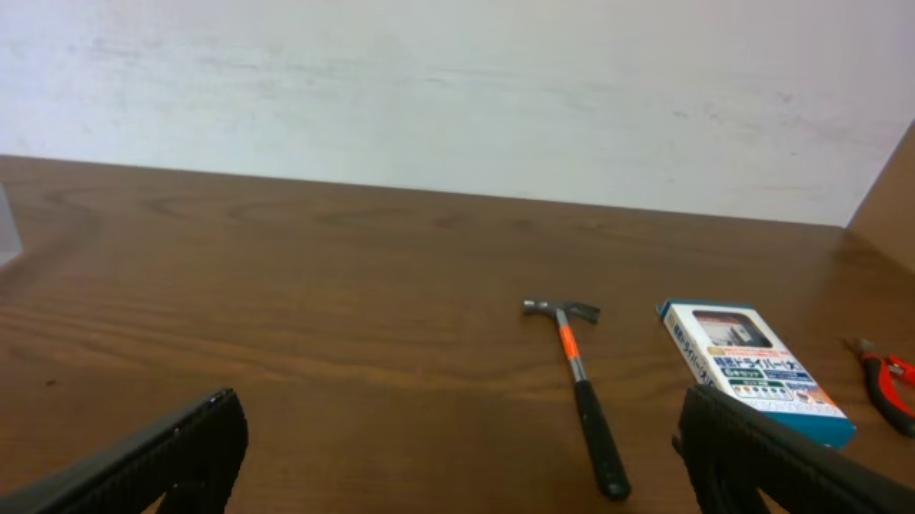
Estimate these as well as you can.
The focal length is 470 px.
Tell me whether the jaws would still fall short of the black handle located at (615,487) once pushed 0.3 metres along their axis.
No.

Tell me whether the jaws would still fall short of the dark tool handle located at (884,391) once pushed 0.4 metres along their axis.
No.

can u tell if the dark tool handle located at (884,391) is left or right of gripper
Pretty sure it's right.

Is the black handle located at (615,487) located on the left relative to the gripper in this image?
No.

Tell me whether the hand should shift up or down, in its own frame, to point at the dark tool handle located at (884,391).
The gripper should go down.

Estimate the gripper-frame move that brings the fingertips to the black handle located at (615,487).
Move 0.092 metres right, 0.158 metres down and 0.113 metres forward.

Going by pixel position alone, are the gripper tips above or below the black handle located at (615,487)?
In the photo, the gripper tips are above the black handle located at (615,487).

